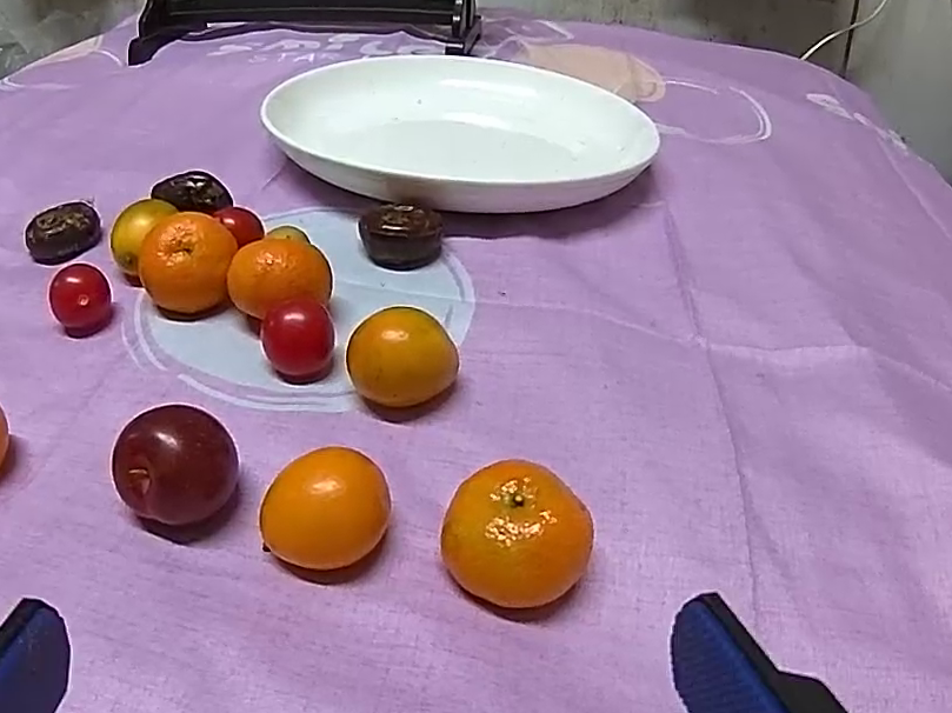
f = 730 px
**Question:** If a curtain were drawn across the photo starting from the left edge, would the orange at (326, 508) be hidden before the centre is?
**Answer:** yes

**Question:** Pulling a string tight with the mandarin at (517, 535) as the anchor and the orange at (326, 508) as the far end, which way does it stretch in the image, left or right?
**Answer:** left

